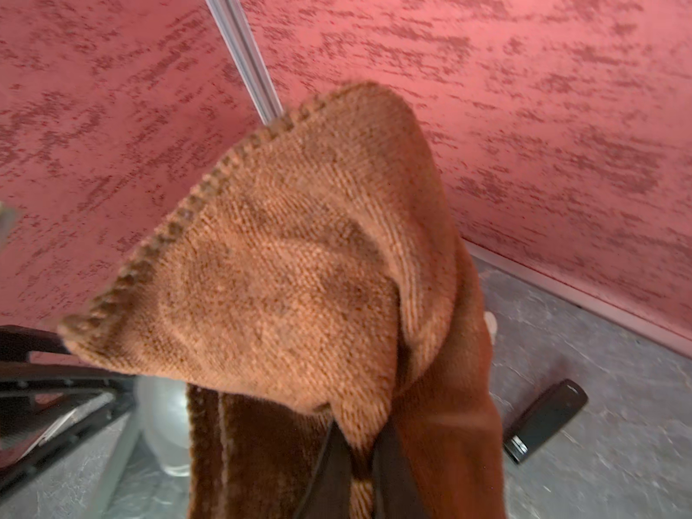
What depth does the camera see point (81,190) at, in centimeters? 42.9 cm
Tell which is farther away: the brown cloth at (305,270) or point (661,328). point (661,328)
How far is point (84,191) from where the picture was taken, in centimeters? 43.2 cm
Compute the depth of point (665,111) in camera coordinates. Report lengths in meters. 0.220 m
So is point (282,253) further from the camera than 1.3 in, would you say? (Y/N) Y
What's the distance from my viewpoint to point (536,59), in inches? 9.9 in
